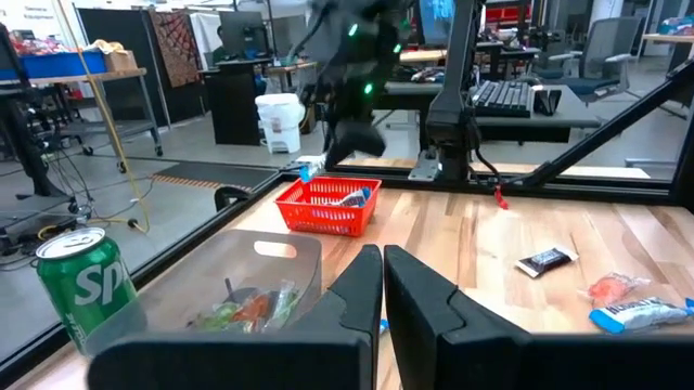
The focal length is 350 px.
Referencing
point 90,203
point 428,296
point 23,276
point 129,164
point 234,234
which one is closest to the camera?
point 428,296

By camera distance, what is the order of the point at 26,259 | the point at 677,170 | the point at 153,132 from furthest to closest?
the point at 153,132, the point at 26,259, the point at 677,170

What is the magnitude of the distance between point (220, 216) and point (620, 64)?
4.518m

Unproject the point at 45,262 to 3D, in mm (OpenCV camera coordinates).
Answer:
(-274, 58, 312)

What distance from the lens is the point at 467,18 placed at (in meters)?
0.573

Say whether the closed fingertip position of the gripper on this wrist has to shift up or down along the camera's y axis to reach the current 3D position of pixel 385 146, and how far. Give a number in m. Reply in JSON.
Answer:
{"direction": "up", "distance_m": 0.084}

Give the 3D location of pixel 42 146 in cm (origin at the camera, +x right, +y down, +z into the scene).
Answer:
(-294.5, -49.4, 332.9)

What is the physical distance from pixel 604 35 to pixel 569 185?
13.369ft

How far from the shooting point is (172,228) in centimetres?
250.0

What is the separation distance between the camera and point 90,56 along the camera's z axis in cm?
348.3

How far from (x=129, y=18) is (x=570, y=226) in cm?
560.0

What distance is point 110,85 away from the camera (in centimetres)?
403.6

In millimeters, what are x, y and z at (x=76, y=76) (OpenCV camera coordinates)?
(-2659, -1185, 3374)

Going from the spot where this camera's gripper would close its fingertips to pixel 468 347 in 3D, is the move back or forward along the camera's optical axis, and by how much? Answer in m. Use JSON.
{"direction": "back", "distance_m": 0.062}

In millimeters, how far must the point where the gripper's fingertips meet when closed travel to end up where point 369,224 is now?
471

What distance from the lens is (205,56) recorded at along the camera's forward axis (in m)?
5.196

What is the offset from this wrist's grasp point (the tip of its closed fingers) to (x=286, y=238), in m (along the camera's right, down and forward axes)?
(-0.083, 0.028, 0.295)

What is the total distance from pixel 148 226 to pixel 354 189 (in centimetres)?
243.6

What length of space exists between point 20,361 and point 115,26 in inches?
208.44

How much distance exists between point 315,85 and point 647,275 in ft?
1.500

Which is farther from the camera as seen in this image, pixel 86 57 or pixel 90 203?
pixel 86 57

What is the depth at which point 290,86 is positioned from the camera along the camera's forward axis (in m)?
4.704

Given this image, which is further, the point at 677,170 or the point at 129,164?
the point at 129,164

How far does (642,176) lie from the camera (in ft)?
2.065

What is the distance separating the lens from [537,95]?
0.937 metres

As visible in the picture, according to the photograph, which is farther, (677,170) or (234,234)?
(677,170)

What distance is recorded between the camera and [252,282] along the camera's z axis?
0.433 meters
